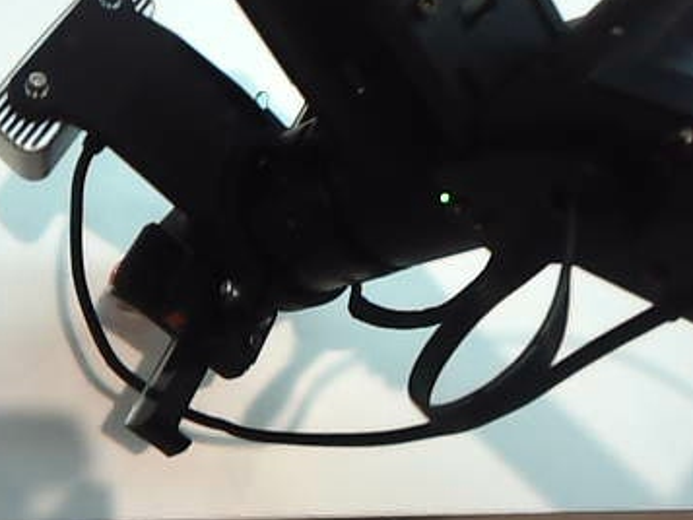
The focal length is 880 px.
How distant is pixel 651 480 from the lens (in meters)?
0.443

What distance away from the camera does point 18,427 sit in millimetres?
384

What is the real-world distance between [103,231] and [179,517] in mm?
133

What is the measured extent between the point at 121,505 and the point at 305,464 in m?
0.081

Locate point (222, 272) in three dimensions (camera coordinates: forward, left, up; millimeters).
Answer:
(303, 43, -4)

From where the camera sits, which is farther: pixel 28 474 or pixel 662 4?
pixel 28 474

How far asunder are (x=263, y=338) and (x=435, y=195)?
0.112 m

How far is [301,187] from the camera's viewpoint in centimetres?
27.3

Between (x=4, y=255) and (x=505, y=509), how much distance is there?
0.851ft

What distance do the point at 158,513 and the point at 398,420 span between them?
11.6 centimetres

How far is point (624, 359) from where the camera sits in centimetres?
45.8

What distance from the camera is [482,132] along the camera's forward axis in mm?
214

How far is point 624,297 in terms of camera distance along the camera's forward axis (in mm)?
467

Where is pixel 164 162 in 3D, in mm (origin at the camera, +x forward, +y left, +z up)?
(286, 59, 32)

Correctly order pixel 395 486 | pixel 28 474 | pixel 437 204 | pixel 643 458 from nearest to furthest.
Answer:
1. pixel 437 204
2. pixel 28 474
3. pixel 395 486
4. pixel 643 458

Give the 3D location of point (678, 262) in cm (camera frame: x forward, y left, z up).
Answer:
(18.7, -7.1, -0.1)

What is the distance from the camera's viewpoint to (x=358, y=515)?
406 mm

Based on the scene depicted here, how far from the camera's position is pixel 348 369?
1.388 feet

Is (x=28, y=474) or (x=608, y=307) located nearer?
(x=28, y=474)

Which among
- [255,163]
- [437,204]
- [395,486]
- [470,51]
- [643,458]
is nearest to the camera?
[470,51]

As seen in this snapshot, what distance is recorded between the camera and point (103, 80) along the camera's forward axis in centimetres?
28.5

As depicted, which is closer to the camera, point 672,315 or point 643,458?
point 672,315

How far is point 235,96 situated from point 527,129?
0.440ft
